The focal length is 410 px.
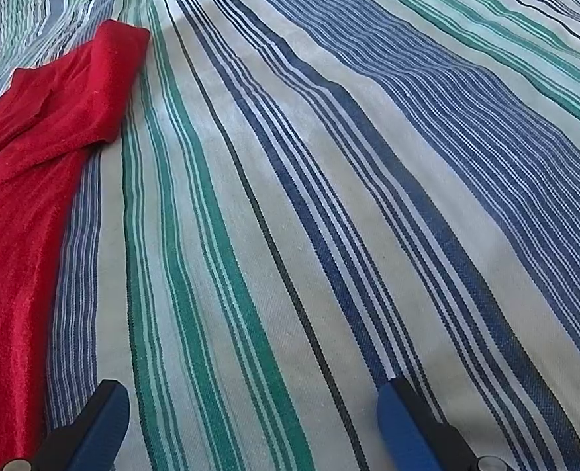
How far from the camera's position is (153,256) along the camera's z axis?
156mm

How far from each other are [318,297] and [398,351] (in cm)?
3.0

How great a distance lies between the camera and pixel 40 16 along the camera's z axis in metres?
0.908

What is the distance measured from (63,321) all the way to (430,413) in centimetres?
14.4

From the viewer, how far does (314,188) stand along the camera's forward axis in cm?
15.2

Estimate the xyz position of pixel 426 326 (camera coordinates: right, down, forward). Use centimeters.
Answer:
(3.9, 2.5, 10.9)

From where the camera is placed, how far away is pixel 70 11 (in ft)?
2.578

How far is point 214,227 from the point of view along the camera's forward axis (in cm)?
15.5

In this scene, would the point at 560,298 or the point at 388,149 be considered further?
the point at 388,149

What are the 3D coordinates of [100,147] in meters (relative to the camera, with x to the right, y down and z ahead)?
(-0.114, -0.056, 0.227)

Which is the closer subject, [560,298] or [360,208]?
[560,298]

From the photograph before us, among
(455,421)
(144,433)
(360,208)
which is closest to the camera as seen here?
(455,421)

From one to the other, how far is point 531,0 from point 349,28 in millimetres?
120

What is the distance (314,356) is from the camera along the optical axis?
114 millimetres

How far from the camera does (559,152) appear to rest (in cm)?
12.4

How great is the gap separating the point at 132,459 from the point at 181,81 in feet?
0.701

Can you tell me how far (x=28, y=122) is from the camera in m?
0.275

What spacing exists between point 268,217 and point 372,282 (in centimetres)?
4.7

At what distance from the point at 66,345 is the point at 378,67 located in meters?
0.188

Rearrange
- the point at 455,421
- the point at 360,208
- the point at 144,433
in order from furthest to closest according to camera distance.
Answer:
the point at 360,208, the point at 144,433, the point at 455,421

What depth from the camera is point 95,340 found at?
5.49 inches

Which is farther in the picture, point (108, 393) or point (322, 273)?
point (322, 273)

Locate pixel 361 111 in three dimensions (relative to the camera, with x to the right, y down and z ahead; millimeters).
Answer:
(31, -54, 169)
